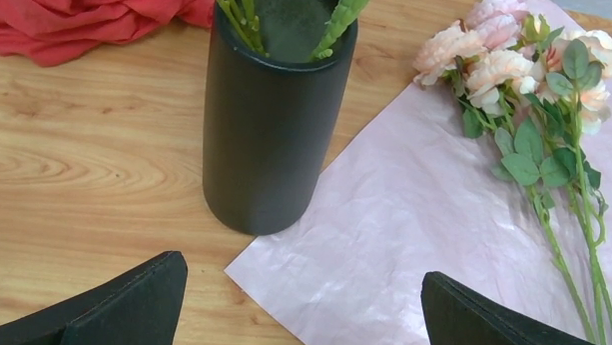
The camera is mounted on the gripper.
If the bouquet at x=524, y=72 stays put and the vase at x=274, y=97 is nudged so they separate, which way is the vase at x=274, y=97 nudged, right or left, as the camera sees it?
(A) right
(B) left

(B) left

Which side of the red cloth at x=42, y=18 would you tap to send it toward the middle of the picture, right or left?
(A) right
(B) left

(B) left

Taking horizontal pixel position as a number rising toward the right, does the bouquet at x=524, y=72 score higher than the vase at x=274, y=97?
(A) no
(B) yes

(B) yes

